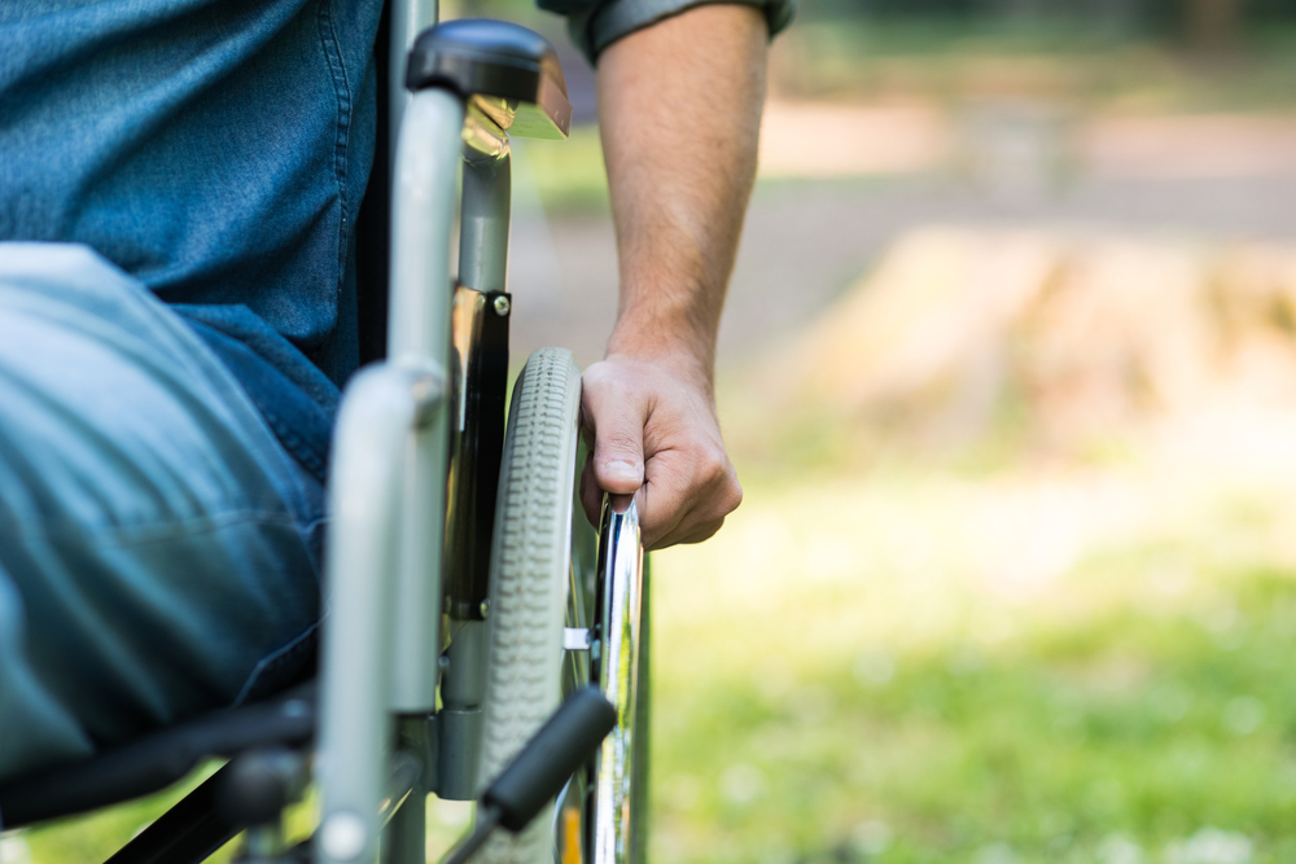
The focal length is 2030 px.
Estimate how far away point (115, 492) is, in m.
0.733
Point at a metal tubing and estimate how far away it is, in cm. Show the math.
Pixel: (419, 349)
Opposite edges: (414, 711), (429, 90)
Apparent size = √((429 - 414)² + (711 - 90)²) = 621 px
Physical size ≈ 23.7 cm
Depth = focal length · physical size / apparent size = 2030 · 23.7 / 621 = 77.5 cm
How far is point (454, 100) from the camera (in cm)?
78.6
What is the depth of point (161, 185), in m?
0.876
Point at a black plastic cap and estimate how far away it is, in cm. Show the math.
Pixel: (482, 60)
Opposite edges: (410, 56), (559, 65)
Apparent size = √((559 - 410)² + (65 - 56)²) = 149 px
Physical size ≈ 5.8 cm
Depth = focal length · physical size / apparent size = 2030 · 5.8 / 149 = 79.0 cm
